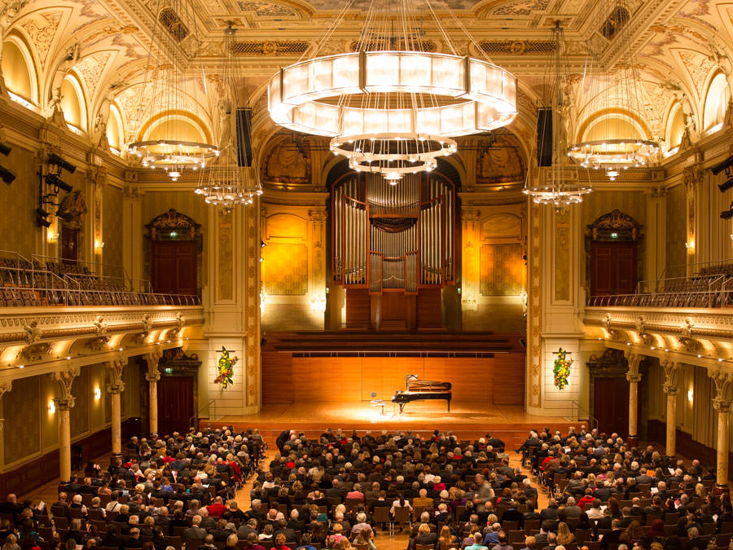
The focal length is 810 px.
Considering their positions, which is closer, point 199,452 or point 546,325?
point 199,452

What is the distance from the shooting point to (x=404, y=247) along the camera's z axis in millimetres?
31162

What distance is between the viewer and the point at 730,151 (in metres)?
19.8

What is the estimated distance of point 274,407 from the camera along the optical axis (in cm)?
2736

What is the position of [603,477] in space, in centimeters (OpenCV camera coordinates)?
(457, 391, 1545)

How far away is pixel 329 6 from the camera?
67.8 ft

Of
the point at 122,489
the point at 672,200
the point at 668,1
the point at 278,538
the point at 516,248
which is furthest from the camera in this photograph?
the point at 516,248

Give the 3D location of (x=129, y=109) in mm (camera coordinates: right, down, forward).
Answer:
(-7399, -5158, 25313)

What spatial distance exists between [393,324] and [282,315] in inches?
175

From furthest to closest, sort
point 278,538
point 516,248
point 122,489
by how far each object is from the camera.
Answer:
point 516,248, point 122,489, point 278,538

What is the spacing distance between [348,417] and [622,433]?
8.78 m

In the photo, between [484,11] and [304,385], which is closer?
[484,11]

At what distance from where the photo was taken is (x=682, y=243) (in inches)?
953

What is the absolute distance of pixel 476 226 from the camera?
32.2 m

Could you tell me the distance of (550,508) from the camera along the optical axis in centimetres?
1345

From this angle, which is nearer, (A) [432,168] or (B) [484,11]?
(A) [432,168]

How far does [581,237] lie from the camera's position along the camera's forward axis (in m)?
25.7

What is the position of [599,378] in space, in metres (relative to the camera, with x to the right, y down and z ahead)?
(7.45, 3.30, 25.57)

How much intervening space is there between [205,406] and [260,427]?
9.47 feet

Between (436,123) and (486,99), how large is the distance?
91.2 inches

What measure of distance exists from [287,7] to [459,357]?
13.5m

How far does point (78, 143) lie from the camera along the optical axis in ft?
71.6

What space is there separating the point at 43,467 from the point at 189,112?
38.6ft
